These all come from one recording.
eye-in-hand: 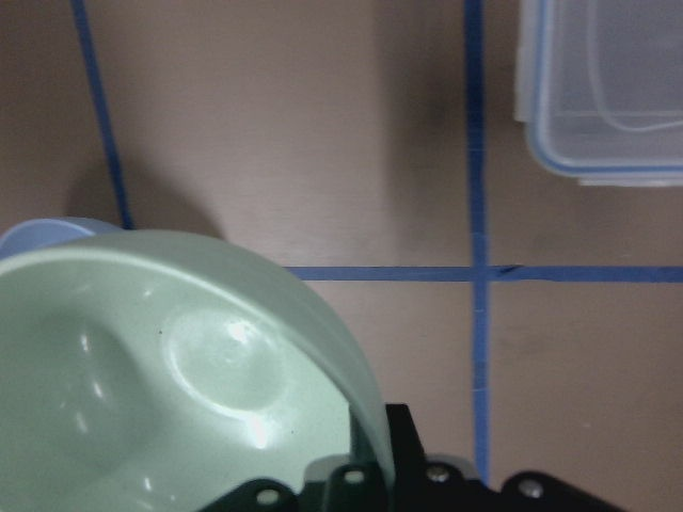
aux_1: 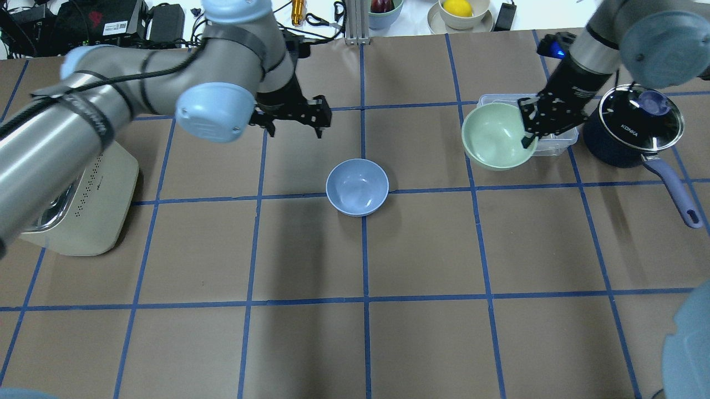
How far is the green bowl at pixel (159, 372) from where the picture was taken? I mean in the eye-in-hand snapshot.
About 7.0 inches.

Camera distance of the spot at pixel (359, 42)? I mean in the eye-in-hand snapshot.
About 11.1 inches.

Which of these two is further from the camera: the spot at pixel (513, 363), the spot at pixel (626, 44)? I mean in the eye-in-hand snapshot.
The spot at pixel (513, 363).

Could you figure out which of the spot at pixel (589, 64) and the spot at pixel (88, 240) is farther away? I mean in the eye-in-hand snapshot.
The spot at pixel (589, 64).

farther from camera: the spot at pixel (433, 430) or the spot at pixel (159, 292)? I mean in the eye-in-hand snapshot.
The spot at pixel (433, 430).

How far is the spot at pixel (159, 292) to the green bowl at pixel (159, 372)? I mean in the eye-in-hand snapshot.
About 1.4 inches.

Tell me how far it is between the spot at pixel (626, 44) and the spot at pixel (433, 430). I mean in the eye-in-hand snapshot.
About 10.5 inches.

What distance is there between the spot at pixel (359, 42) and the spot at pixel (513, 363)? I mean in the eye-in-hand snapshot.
About 8.7 inches.

